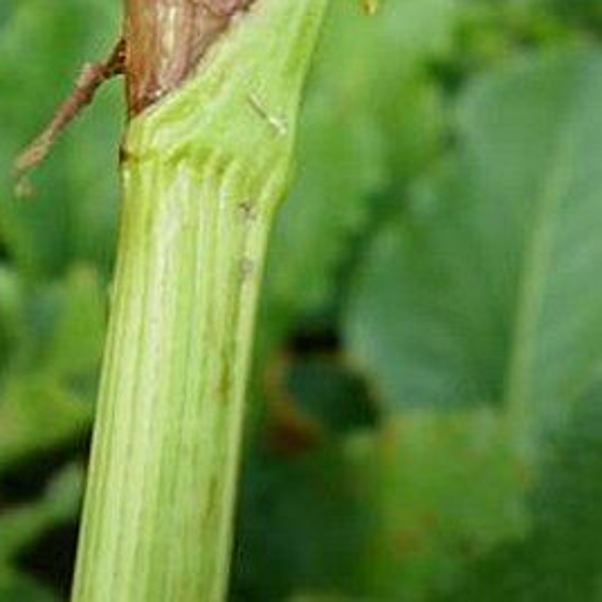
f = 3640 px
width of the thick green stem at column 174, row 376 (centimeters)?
1.4 centimeters
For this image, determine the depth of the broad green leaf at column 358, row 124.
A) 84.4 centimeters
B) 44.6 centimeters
A) 84.4 centimeters
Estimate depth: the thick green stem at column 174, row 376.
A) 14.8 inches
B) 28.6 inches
A) 14.8 inches
